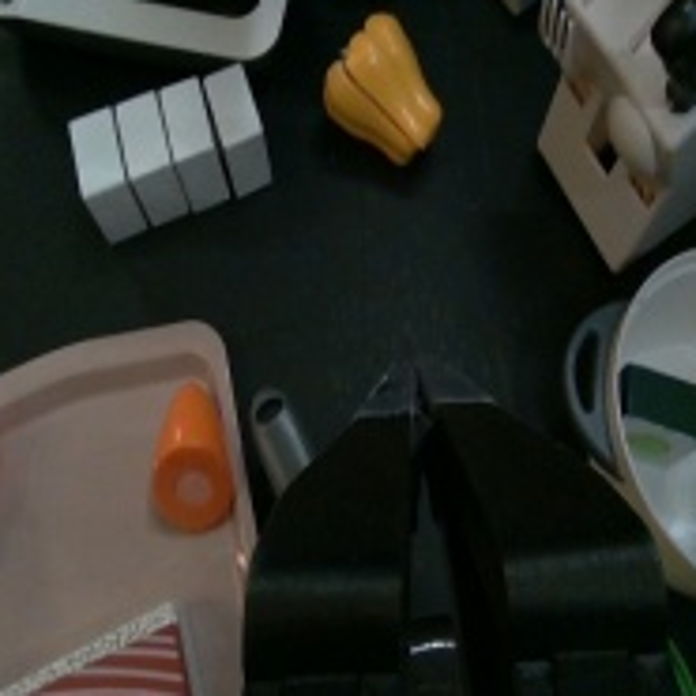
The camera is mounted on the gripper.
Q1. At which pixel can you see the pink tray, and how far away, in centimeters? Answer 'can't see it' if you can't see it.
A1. <58, 592>, 26.6 cm

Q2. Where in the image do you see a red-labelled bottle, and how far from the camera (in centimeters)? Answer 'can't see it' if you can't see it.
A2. can't see it

